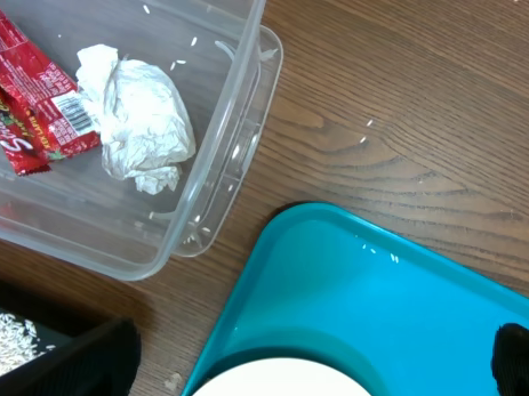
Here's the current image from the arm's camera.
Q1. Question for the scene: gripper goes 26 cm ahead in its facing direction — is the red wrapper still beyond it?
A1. no

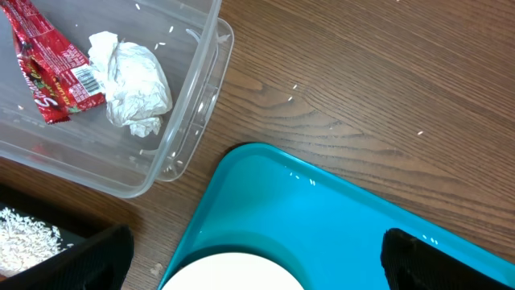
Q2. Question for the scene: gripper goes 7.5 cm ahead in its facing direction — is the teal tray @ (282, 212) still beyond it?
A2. yes

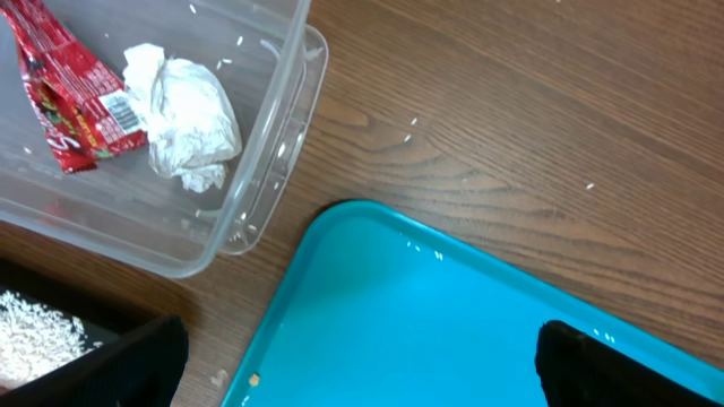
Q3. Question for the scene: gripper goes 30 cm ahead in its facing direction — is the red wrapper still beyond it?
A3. no

